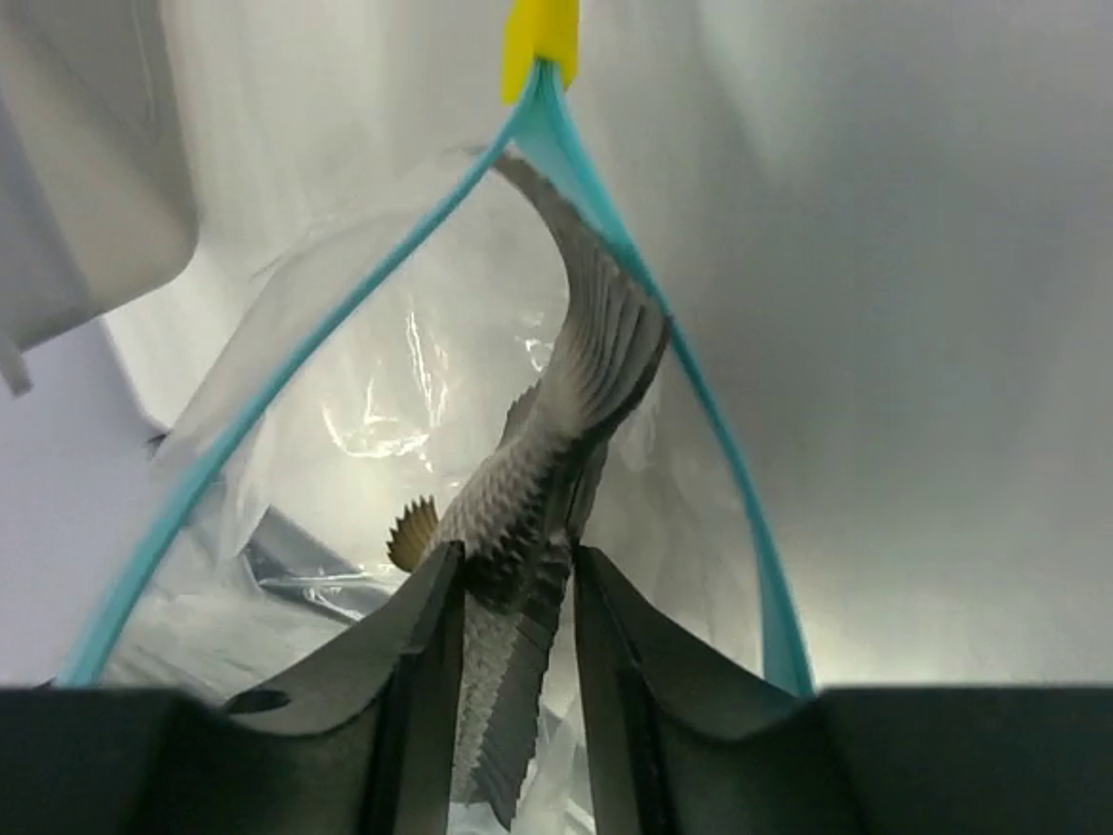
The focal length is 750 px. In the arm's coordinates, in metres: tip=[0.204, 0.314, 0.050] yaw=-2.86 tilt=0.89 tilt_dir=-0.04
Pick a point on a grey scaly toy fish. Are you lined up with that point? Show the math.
Grey scaly toy fish: pixel (521, 513)
Going straight down, the gripper lands at: (517, 562)
Error right in the picture ≈ -0.001 m
Error up in the picture ≈ 0.012 m
Picture right, in the arm's axes = (cos(yaw), sin(yaw)) = (cos(-2.86), sin(-2.86)) = (-0.961, -0.278)
Picture up, in the arm's axes = (-sin(yaw), cos(yaw)) = (0.278, -0.961)
Move = error right × picture right + error up × picture up = -0.001 × (-0.961, -0.278) + 0.012 × (0.278, -0.961) = (0.004, -0.011) m
New position = tip + move = (0.204, 0.314) + (0.004, -0.011) = (0.208, 0.303) m
Length of the move = √(0.004² + (-0.011)²) = 0.012 m
Lined up (within 0.02 m)? 0.012 < 0.02, so yes
